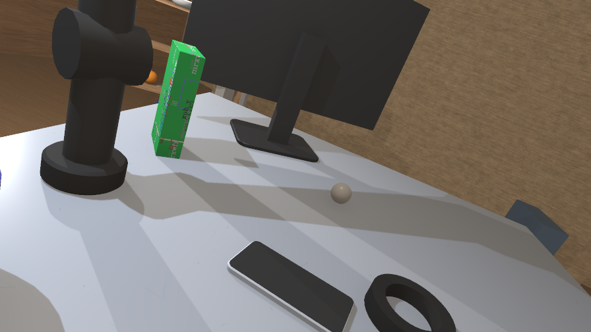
Which of the box at (177,99) and the ball at (341,193) is at the front, depth-wise?
(A) the ball
(B) the box
Answer:
B
Tell me which of the phone at (292,287) and point (260,83) sits nearer to the lens.
(A) the phone at (292,287)
(B) point (260,83)
Answer:
A
I'm wondering how far the ball at (341,193) is from point (169,93).
(A) 8.1 inches
(B) 14.2 inches
Answer:
B
Where along the depth axis is point (181,184), counting from the camera?
(A) 40.4 inches
(B) 21.6 inches
Answer:
B
Tell me the distance from the camera to point (414,20).
(A) 33.8 inches
(B) 69.2 inches
Answer:
A
How much is the distance from the phone at (292,287) to the box at (177,99)?
(A) 26.3 inches
(B) 14.1 inches
(C) 48.9 inches
Answer:
B
Less than 26 inches from the camera: is that where point (359,280) is?
(A) No
(B) Yes
Answer:
B
how far away is point (169,93) from the camera in this shot
(A) 6.0 inches
(B) 22.2 inches
(C) 14.4 inches
(D) 9.3 inches
Answer:
B
